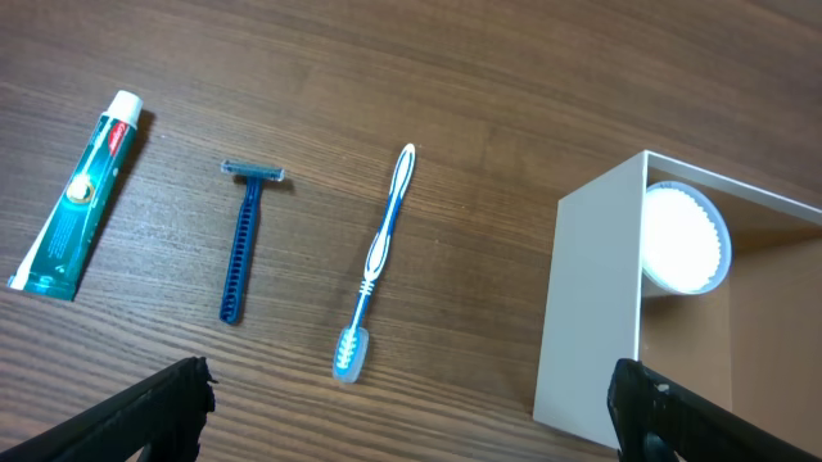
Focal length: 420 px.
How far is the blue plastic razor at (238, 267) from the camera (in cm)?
29.0
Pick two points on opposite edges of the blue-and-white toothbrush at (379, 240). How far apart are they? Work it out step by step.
Real size: about 18.3 cm
Edge pixels: (343, 382), (403, 148)
Size in pixels = sqrt((403 - 343)^2 + (382 - 148)^2) = 242 px
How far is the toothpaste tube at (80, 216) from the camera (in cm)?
27.3
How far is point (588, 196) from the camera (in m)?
0.320
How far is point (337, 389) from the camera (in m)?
0.287
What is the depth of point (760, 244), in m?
0.352
